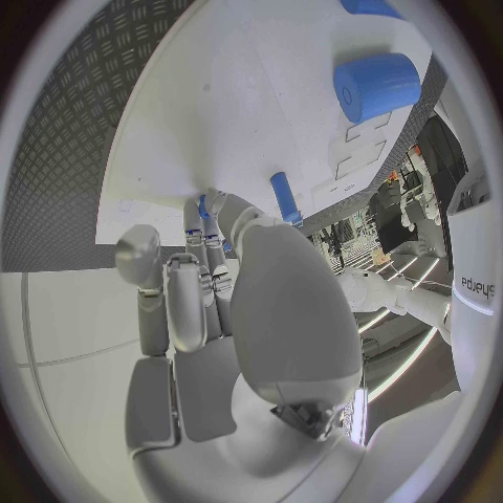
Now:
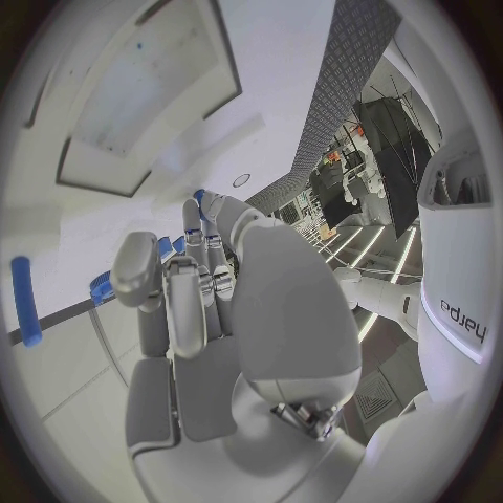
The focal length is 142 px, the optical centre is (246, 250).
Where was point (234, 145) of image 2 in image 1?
[361, 165]
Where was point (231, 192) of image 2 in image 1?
[342, 190]
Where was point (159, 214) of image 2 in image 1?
[316, 190]
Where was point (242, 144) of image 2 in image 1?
[364, 165]
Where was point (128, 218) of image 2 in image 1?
[310, 184]
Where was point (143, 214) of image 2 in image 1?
[315, 185]
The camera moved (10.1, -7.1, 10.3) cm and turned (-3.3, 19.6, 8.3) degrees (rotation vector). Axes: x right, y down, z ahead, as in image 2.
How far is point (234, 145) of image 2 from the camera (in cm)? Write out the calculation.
Same point in image 1: (361, 165)
Lens distortion: too large to triangulate
Depth ≈ 8.8 cm
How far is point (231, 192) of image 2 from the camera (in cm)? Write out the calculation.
Same point in image 1: (342, 190)
Lens distortion: too large to triangulate
Depth ≈ 16.4 cm
